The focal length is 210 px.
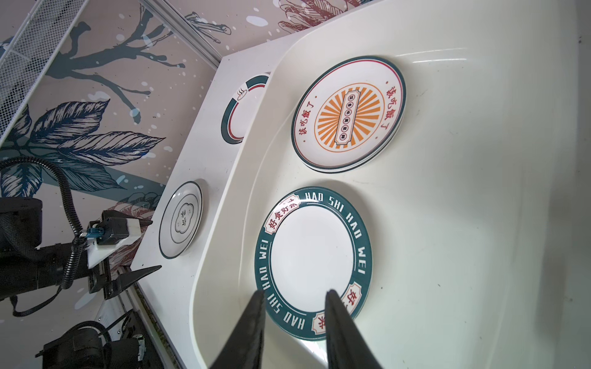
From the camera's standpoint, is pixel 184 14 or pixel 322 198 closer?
pixel 322 198

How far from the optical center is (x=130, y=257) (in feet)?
2.223

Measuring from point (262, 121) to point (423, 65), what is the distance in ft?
0.807

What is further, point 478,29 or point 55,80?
point 55,80

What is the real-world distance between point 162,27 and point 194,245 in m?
0.630

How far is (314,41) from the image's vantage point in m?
0.333

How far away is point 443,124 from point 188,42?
2.568 feet

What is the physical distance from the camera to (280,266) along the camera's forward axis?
31.3 centimetres

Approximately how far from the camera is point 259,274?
0.316m

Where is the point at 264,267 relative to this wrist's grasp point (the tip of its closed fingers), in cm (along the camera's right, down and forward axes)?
(-4.5, 7.4, 22.4)

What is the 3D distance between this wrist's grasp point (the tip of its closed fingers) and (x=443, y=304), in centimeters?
19.5

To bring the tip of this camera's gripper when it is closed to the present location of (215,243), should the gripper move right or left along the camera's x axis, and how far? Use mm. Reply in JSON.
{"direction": "left", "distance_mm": 115}

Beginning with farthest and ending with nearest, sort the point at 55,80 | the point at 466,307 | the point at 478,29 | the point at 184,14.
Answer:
the point at 184,14, the point at 55,80, the point at 478,29, the point at 466,307

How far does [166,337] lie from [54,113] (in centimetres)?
56.9

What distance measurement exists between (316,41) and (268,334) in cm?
42.1

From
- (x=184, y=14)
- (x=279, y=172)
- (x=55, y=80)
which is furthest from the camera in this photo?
(x=184, y=14)

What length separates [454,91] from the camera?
25.9cm

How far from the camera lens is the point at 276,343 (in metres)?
0.283

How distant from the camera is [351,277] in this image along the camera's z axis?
0.249 metres

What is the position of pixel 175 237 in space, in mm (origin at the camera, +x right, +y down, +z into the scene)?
(-298, 133, 520)

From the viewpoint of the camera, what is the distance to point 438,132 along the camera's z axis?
255 millimetres

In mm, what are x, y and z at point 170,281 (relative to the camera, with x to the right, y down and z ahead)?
(-288, 218, 481)

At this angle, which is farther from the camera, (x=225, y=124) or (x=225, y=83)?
(x=225, y=83)

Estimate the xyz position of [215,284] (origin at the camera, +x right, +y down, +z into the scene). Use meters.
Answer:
(-0.116, 0.142, 0.306)

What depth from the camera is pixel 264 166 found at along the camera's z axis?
0.356 m

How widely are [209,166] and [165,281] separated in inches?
10.90

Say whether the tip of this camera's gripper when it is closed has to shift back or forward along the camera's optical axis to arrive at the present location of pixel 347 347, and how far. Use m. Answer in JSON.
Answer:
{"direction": "back", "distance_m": 0.031}
